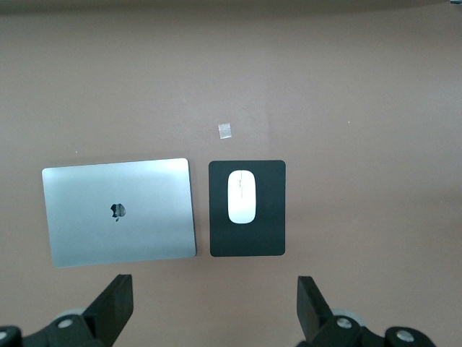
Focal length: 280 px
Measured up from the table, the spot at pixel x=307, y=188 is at 0.0 cm.
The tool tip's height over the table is 43.6 cm.
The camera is 59.6 cm above the table.
